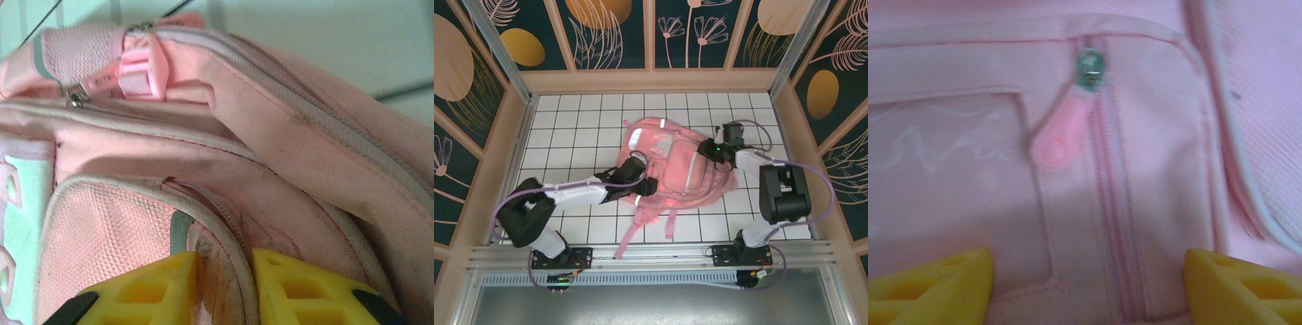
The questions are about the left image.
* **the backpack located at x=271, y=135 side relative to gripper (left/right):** right
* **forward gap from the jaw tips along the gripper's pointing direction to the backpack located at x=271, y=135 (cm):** 2.0
